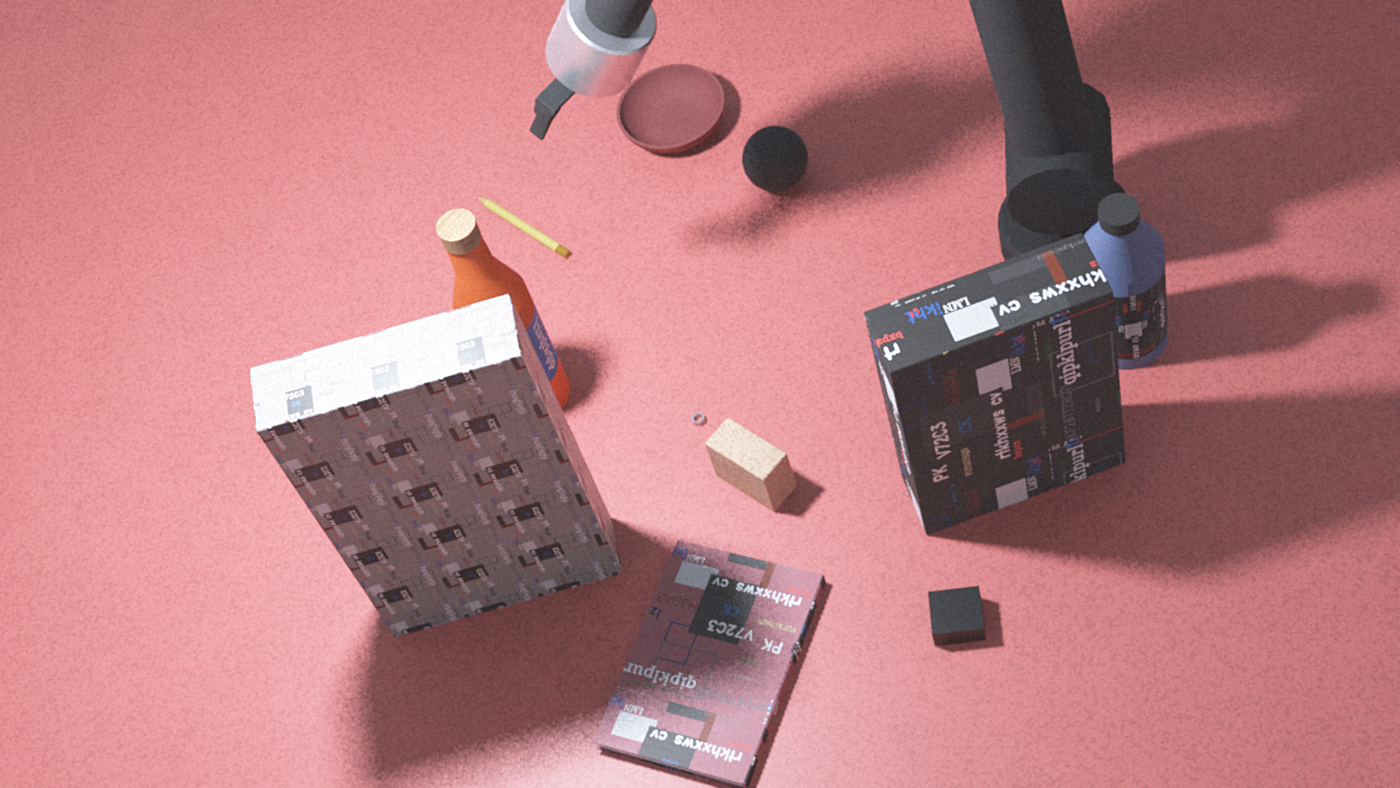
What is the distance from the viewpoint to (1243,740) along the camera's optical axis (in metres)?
1.544

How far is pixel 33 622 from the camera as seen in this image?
1.803 metres

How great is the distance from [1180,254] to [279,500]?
763 millimetres

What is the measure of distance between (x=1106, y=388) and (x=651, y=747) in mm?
422

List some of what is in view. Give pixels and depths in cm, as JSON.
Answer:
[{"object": "box", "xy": [439, 465], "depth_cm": 155.3}, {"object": "block", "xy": [956, 616], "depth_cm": 162.0}]

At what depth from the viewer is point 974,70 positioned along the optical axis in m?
1.930

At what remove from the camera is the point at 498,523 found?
5.337 ft

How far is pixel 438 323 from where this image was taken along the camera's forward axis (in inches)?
59.02

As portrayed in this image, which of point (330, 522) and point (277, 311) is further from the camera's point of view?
point (277, 311)

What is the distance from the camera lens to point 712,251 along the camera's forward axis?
187.6 cm

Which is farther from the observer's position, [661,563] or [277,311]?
[277,311]

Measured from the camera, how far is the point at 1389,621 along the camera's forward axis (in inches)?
61.88

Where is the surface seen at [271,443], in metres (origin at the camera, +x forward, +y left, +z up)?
(1.493, 0.290, -0.034)

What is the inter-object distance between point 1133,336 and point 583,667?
491mm

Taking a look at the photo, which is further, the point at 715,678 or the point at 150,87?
the point at 150,87

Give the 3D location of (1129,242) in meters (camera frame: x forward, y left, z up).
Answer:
(1.622, -0.316, 0.111)

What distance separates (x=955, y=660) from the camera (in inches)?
63.85

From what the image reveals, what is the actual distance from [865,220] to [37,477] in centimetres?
73.9
